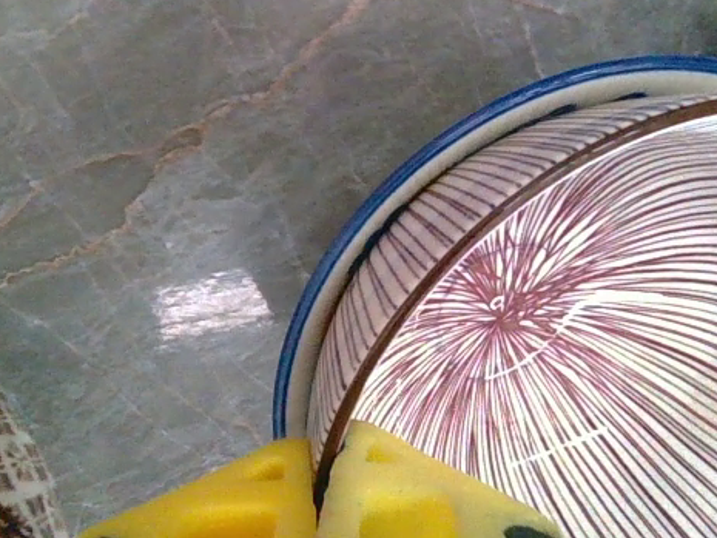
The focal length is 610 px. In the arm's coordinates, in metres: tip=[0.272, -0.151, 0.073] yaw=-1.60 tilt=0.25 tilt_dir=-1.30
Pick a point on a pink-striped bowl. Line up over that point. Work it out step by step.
Pink-striped bowl: at (583, 321)
Spot straight below the gripper: (270, 287)
Gap right in the picture: about 0.067 m
Gap up in the picture: about -0.003 m
Picture right, in the arm's axes = (cos(yaw), sin(yaw)) = (cos(-1.60), sin(-1.60)) = (-0.029, -1.000)
Picture up, in the arm's axes = (-sin(yaw), cos(yaw)) = (1.000, -0.029)
Move = gap right * picture right + gap up * picture up = 0.067 * (-0.029, -1.000) + (-0.003) * (1.000, -0.029) = (-0.005, -0.067) m
Target = tip + move = (0.272, -0.151) + (-0.005, -0.067) = (0.267, -0.218) m
Length of the move = sqrt((-0.005)^2 + (-0.067)^2) = 0.067 m
Lined up to begin with (within 0.02 m)? 0.067 >= 0.02, so no
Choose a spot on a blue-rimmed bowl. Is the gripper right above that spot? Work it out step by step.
Blue-rimmed bowl: at (603, 82)
Spot straight below the gripper: (270, 287)
Gap right in the picture: about 0.050 m
Gap up in the picture: about 0.053 m
Picture right, in the arm's axes = (cos(yaw), sin(yaw)) = (cos(-1.60), sin(-1.60)) = (-0.029, -1.000)
Picture up, in the arm's axes = (-sin(yaw), cos(yaw)) = (1.000, -0.029)
Move = gap right * picture right + gap up * picture up = 0.050 * (-0.029, -1.000) + 0.053 * (1.000, -0.029) = (0.052, -0.052) m
Target = tip + move = (0.272, -0.151) + (0.052, -0.052) = (0.324, -0.203) m
Length of the move = sqrt(0.052^2 + (-0.052)^2) = 0.074 m
Lined up (within 0.02 m)? 0.074 >= 0.02, so no
